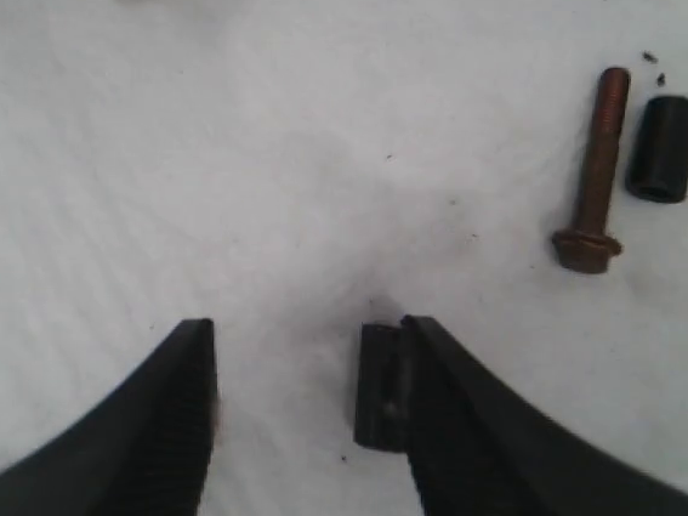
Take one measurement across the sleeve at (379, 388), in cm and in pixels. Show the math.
Real size ≈ 3.5 cm
Endpoints: (379, 324), (379, 449)
Apparent size = 449 − 324 = 125 px
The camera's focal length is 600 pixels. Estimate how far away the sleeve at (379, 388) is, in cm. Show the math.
Distance = focal length × real size ÷ apparent size = 600 × 3.5 ÷ 125 = 16.8 cm
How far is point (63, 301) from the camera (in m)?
0.185
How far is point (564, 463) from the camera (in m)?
0.069
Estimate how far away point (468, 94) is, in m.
0.219
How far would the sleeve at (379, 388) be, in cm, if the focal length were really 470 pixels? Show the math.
Distance = focal length × real size ÷ apparent size = 470 × 3.5 ÷ 125 = 13.2 cm
